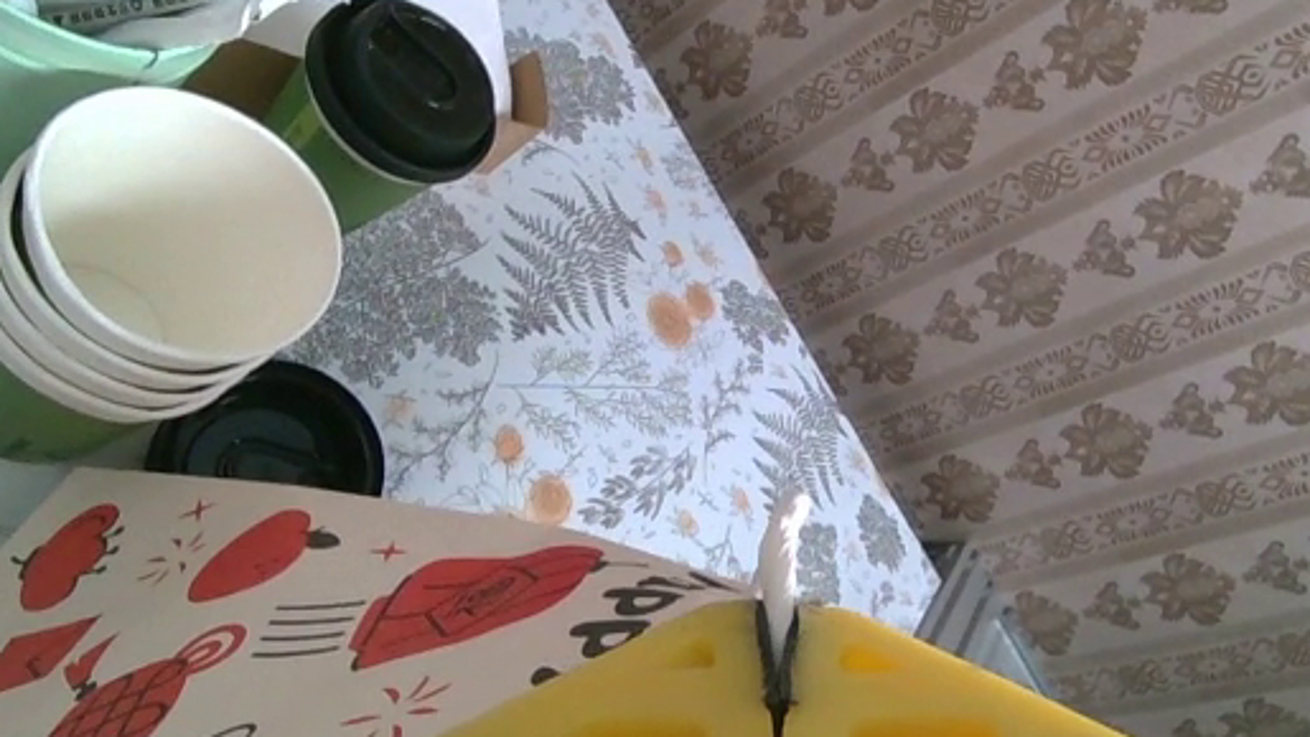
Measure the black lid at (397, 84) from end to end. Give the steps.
Actual size ≈ 8.7 cm
Edges: (328, 15), (477, 164)
Size in the image = √((477 - 328)² + (164 - 15)²) = 211 px
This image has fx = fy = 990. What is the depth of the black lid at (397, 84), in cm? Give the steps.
Distance = focal length × actual size / size in the image = 990 × 8.7 / 211 = 40.8 cm
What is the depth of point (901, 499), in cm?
89.4
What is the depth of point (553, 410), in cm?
57.6
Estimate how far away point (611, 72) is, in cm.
75.2
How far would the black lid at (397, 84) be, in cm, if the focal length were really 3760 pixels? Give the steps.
Distance = focal length × actual size / size in the image = 3760 × 8.7 / 211 = 155.0 cm
